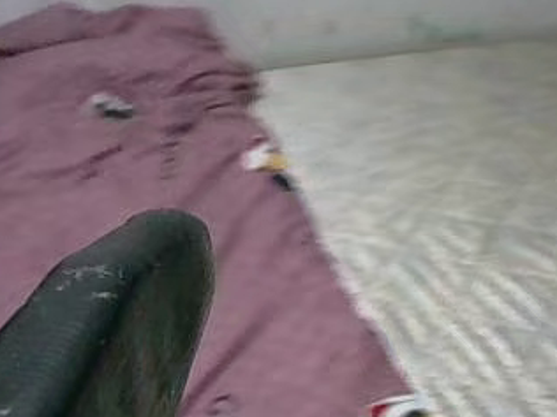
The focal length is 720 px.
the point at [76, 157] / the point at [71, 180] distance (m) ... 0.045
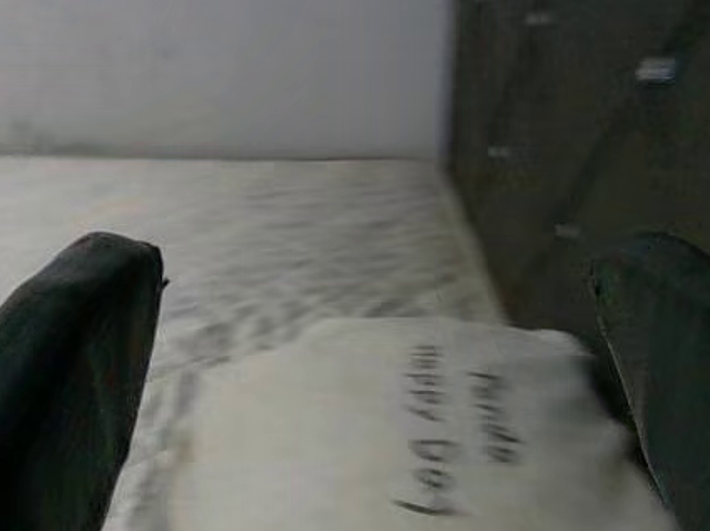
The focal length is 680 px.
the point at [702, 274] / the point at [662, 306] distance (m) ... 0.006
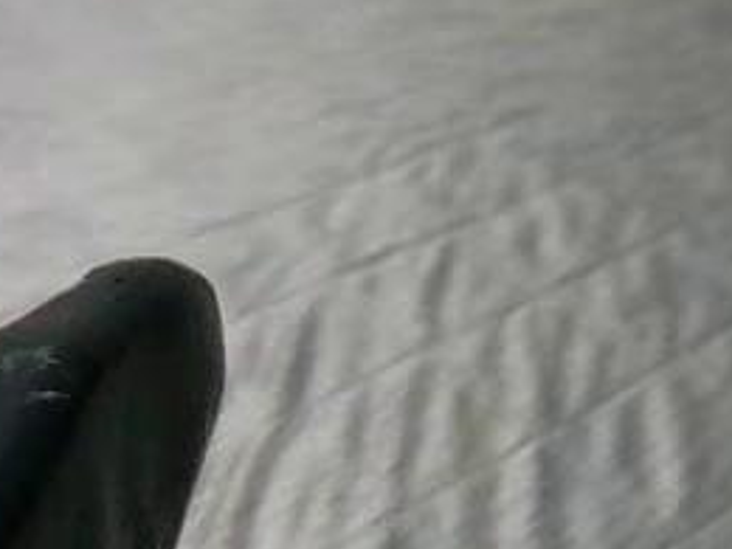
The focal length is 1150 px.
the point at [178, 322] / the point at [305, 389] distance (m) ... 0.550
